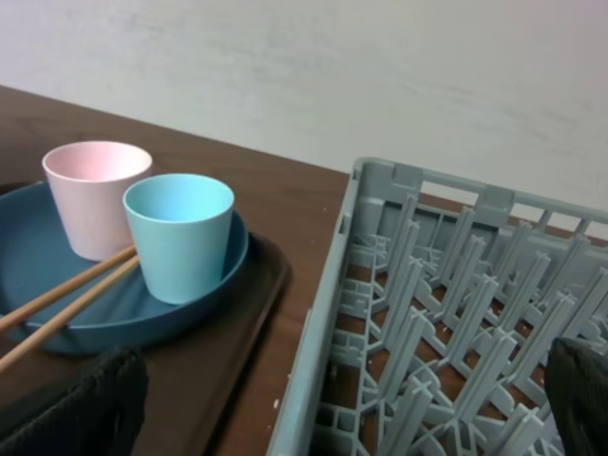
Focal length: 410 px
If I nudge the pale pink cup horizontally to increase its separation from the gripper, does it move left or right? left
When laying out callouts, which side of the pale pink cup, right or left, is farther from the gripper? left
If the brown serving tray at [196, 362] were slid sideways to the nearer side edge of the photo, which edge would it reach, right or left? left
